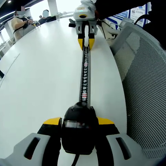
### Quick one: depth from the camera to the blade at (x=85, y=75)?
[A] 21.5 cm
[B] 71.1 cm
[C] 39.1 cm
[A] 21.5 cm

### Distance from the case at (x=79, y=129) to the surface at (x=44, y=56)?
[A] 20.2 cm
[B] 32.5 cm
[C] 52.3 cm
[B] 32.5 cm

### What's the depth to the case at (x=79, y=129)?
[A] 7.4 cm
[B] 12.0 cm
[A] 7.4 cm

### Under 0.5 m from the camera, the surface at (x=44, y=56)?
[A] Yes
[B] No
[A] Yes

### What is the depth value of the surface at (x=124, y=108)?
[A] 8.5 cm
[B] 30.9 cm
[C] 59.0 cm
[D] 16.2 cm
[D] 16.2 cm

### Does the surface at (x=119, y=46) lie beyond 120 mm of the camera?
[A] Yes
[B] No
[A] Yes

